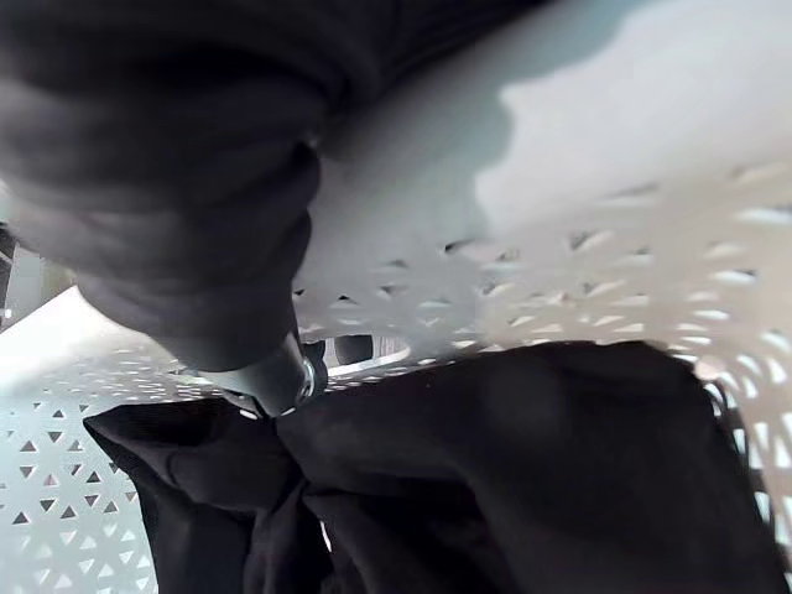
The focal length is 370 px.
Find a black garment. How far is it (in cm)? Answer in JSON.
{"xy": [551, 469], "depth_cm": 13.4}
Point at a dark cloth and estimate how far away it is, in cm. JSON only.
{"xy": [161, 118], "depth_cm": 3.7}
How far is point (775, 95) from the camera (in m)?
0.046
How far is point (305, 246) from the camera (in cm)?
6.7
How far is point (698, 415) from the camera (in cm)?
14.2
